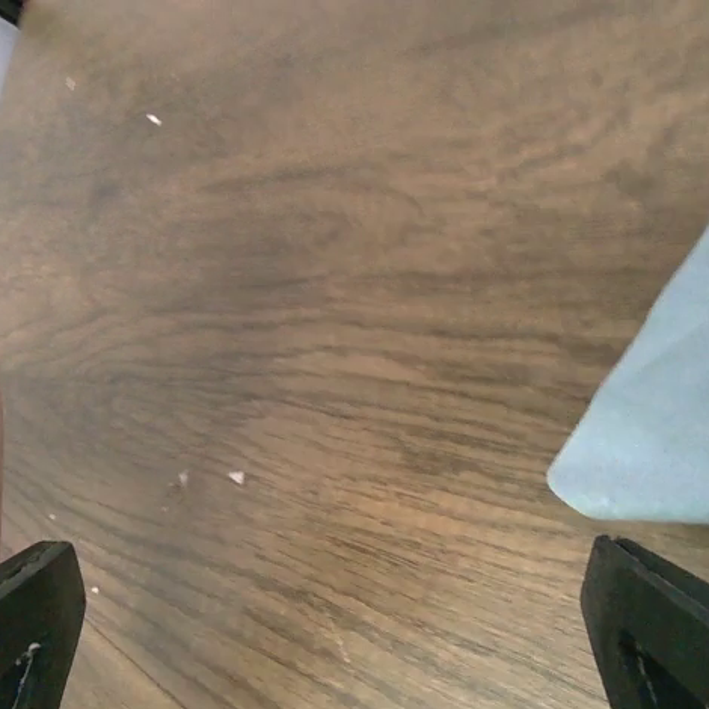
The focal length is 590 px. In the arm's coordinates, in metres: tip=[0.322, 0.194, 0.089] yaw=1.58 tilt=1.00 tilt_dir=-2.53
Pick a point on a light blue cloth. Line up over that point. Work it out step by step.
Light blue cloth: pixel (693, 433)
Going straight down, the gripper lands at: (536, 571)
Error right in the image ≈ 0.042 m
Error up in the image ≈ 0.031 m
Image right, in the arm's axes = (cos(yaw), sin(yaw)) = (cos(1.58), sin(1.58)) = (-0.009, 1.000)
Image up, in the arm's axes = (-sin(yaw), cos(yaw)) = (-1.000, -0.009)
Move = error right · image right + error up · image up = 0.042 · (-0.009, 1.000) + 0.031 · (-1.000, -0.009) = (-0.031, 0.042) m
Target = tip + move = (0.322, 0.194) + (-0.031, 0.042) = (0.291, 0.236) m
Length of the move = √((-0.031)² + 0.042²) = 0.052 m
Lined up before moving (within 0.02 m)? 0.052 ≥ 0.02, so no
